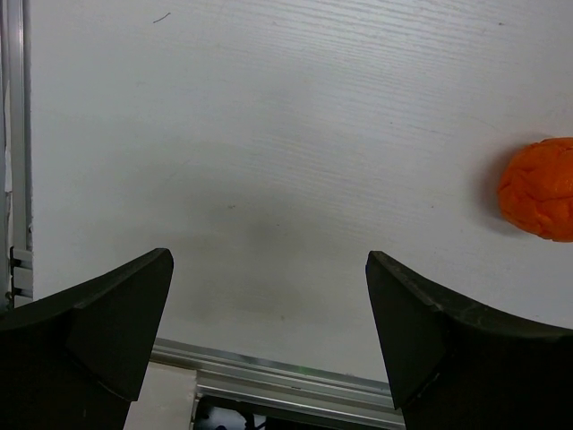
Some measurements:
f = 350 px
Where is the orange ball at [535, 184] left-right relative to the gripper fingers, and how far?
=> right: 15.9 cm
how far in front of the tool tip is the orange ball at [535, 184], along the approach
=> ~6.8 cm
